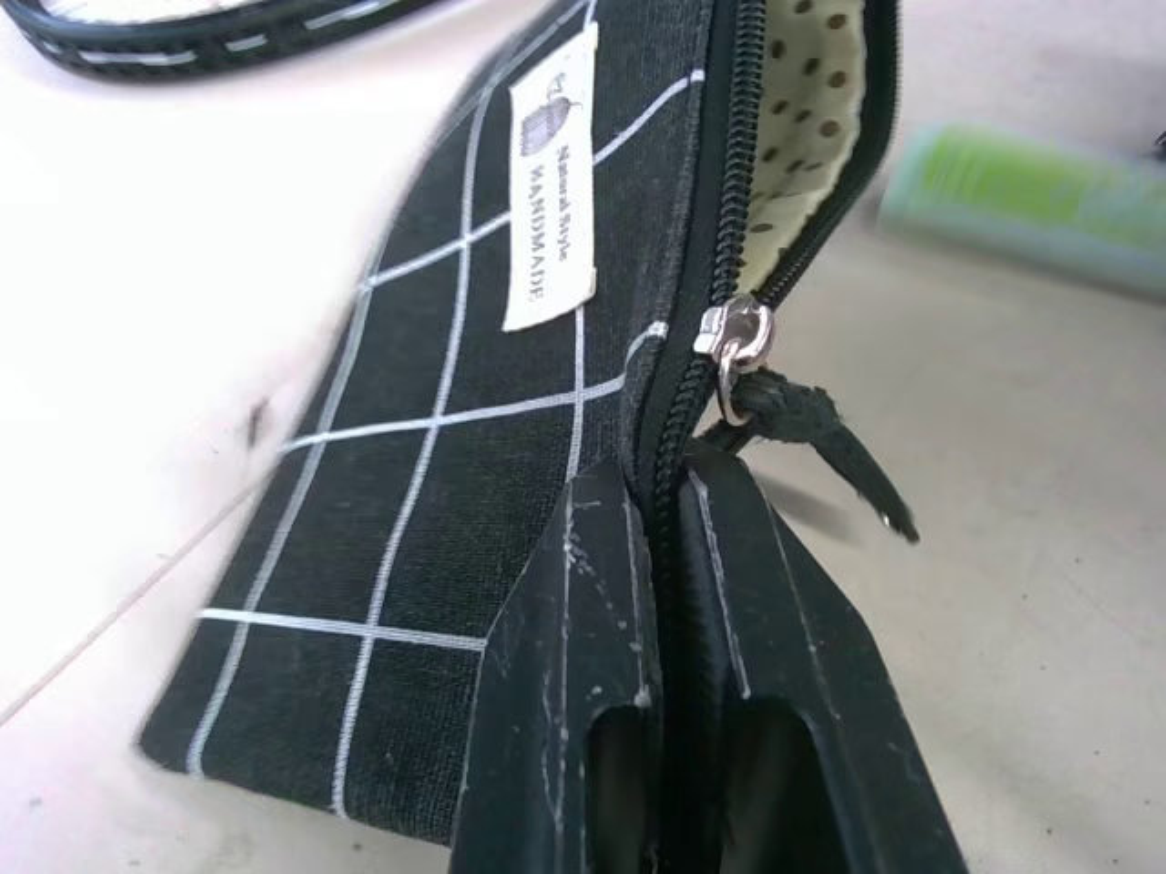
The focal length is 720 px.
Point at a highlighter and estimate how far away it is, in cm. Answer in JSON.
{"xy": [1039, 192], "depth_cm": 17.2}
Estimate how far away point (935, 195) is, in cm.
18.0
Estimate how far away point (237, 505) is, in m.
0.17
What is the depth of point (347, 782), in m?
0.11
